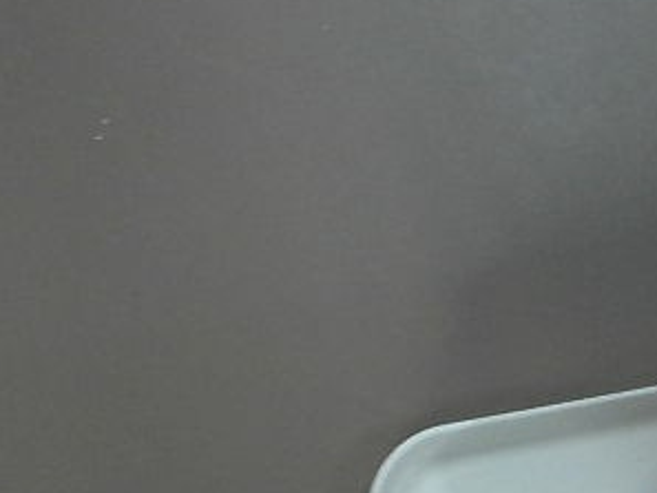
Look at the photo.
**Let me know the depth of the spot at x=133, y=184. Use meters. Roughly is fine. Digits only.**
0.39

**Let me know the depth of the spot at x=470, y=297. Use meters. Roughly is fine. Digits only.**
0.39

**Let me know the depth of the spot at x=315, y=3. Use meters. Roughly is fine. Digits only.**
0.43

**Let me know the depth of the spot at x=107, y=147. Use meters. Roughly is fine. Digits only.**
0.39

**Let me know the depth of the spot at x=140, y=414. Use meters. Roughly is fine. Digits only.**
0.35

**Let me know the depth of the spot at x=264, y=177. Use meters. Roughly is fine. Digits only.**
0.40

